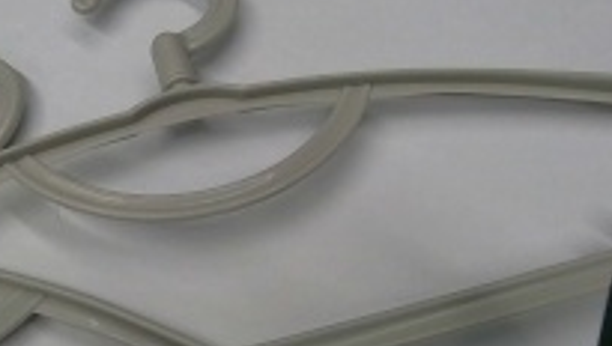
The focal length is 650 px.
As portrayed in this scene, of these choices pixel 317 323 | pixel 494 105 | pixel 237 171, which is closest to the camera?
pixel 317 323

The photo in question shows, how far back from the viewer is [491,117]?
0.795 feet

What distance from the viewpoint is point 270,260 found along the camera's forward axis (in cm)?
20.3

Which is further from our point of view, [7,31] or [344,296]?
[7,31]

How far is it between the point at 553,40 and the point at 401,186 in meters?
0.091

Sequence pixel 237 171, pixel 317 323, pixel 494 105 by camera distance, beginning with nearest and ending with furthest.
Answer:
pixel 317 323
pixel 237 171
pixel 494 105

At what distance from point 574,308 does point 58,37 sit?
21.0 cm

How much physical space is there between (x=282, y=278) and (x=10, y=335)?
8.5 cm

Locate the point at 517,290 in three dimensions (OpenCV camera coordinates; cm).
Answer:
(6.1, 3.5, 19.8)

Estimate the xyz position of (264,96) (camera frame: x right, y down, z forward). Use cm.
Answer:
(-1.6, -2.6, 23.2)

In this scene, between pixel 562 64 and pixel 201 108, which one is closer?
pixel 201 108

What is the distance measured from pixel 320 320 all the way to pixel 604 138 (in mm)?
119

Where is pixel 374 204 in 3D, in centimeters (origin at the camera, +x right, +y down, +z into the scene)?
(2.1, 1.1, 21.8)

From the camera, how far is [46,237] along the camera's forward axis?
0.667ft

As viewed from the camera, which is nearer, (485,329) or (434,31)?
(485,329)

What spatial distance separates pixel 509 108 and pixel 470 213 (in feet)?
0.158

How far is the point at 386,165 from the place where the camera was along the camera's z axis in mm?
227

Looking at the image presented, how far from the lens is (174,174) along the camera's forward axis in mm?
220

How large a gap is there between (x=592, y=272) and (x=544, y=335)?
24 mm

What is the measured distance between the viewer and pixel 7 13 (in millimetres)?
264

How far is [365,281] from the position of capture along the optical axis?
0.661 feet

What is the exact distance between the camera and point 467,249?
21.1cm

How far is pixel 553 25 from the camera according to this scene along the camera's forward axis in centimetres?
27.1
